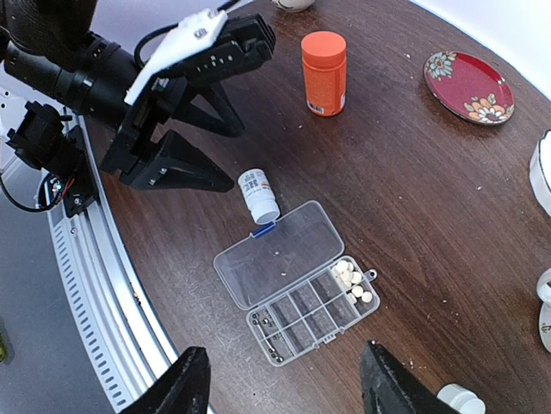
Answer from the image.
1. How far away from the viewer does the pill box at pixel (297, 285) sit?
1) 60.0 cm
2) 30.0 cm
2
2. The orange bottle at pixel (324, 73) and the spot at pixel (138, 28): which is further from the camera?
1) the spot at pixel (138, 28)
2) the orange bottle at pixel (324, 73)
1
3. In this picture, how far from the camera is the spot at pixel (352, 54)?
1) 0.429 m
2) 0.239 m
1
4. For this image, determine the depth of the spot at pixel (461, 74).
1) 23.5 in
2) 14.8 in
2
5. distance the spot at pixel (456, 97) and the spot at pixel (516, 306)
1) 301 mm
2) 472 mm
1
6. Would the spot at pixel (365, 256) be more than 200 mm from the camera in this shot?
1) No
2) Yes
2
